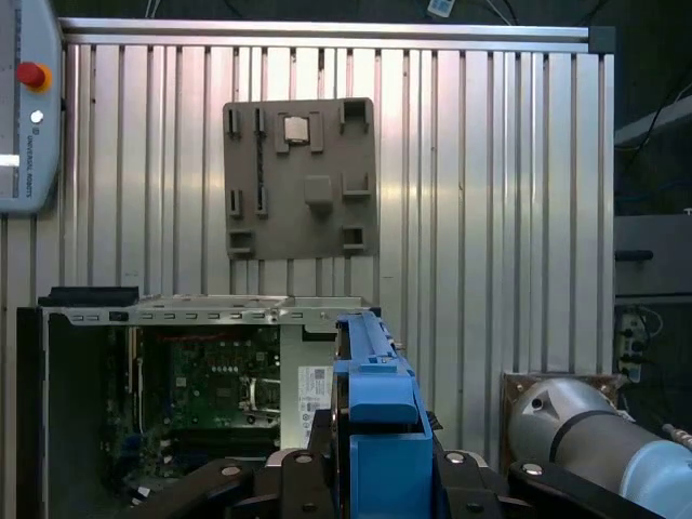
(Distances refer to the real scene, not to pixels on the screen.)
The segment joining point [648, 121] and point [626, 252] has a length of 54.5 centimetres.
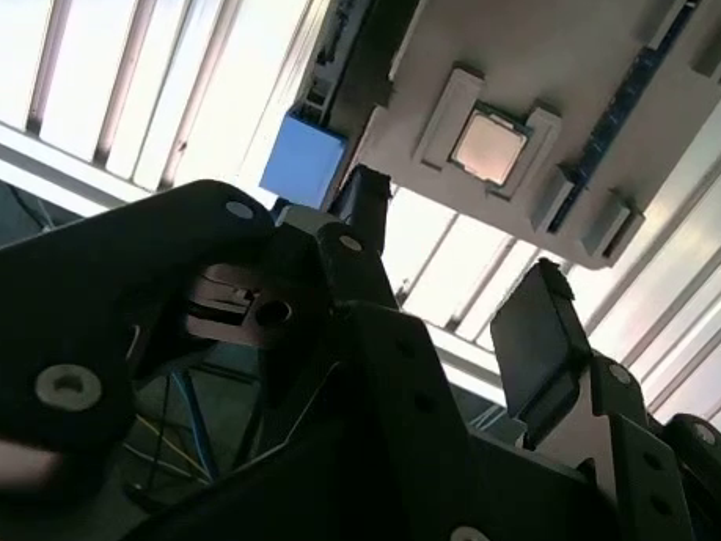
The segment joining point [121, 85] and point [57, 274] has a length of 31.0 centimetres.
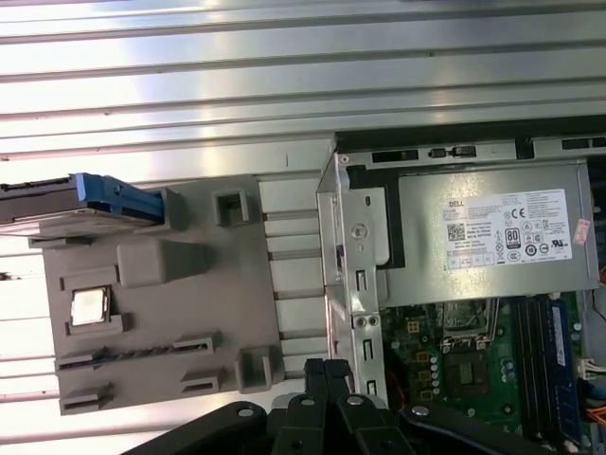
The segment joining point [345, 19] and point [231, 335] has a length of 34.2 centimetres.
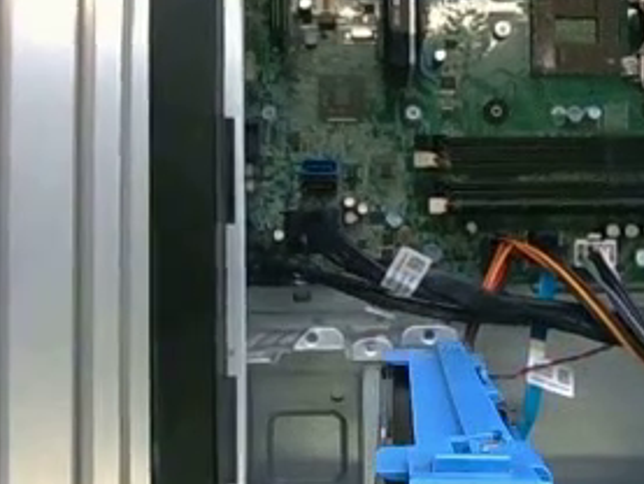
The segment joining point [547, 8] and point [614, 61] has a length of 4.0 centimetres.
